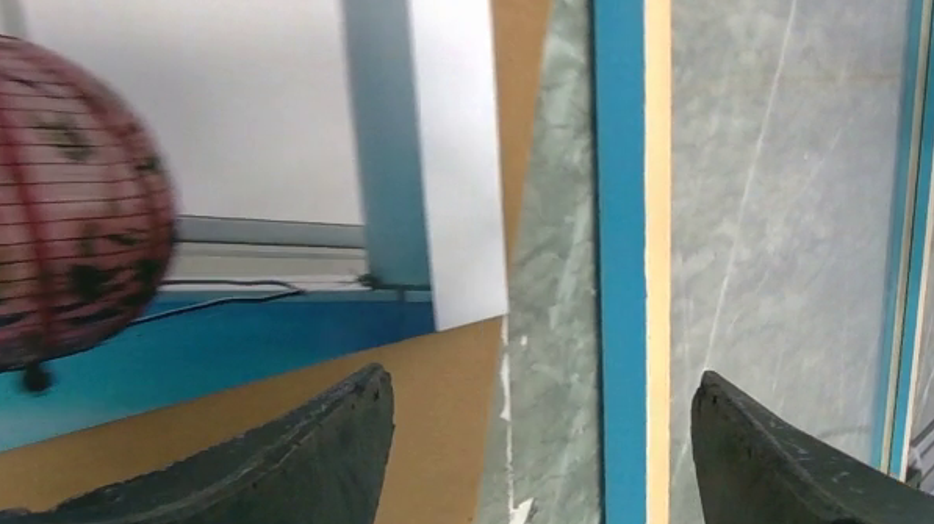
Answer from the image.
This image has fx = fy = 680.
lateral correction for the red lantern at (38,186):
Left
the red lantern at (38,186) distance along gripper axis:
1.4 cm
